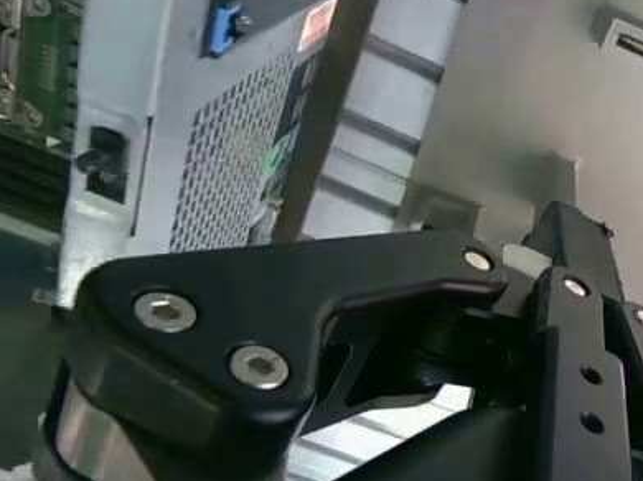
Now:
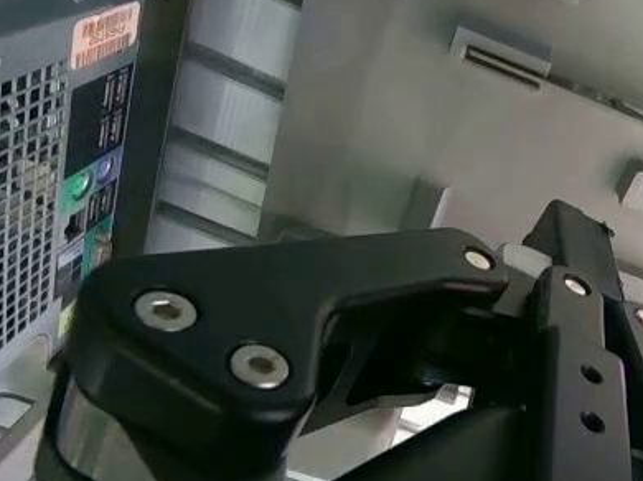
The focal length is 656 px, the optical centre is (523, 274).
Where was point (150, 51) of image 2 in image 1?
[337, 40]
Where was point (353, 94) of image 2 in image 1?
[505, 77]
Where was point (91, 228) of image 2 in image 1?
[271, 193]
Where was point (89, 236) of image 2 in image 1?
[269, 201]
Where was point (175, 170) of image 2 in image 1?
[336, 145]
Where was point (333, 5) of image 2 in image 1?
[496, 0]
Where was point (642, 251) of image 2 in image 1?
out of view
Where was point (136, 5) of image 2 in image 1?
out of view
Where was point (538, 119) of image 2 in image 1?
out of view
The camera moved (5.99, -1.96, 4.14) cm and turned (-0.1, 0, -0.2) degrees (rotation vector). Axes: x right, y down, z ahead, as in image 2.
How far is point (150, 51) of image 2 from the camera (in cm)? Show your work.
In image 1: (337, 40)
Lens distortion: small
With the camera's turn undone = (337, 40) rotated by (0.1, 0, 0.2) degrees = (338, 38)
Shift in x = 338 − 150 = 188 px
Pixels from centre = 338 − 523 = -185 px
Depth = (focal length × move right − pixels from centre × move ahead) / shift = (656 × 5.99 − (-185) × 4.14) / 188 = (3929.44 − (-765.9)) / 188 = 4695.34 / 188 = 25.0 cm
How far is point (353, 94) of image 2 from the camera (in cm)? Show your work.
In image 1: (505, 77)
Lens distortion: small
With the camera's turn undone = (505, 77) rotated by (0.1, 0, 0.2) degrees = (506, 76)
Shift in x = 506 − 353 = 153 px
Pixels from centre = 506 − 523 = -17 px
Depth = (focal length × move right − pixels from centre × move ahead) / shift = (656 × 5.99 − (-17) × 4.14) / 153 = (3929.44 − (-70.38)) / 153 = 3999.82 / 153 = 26.1 cm
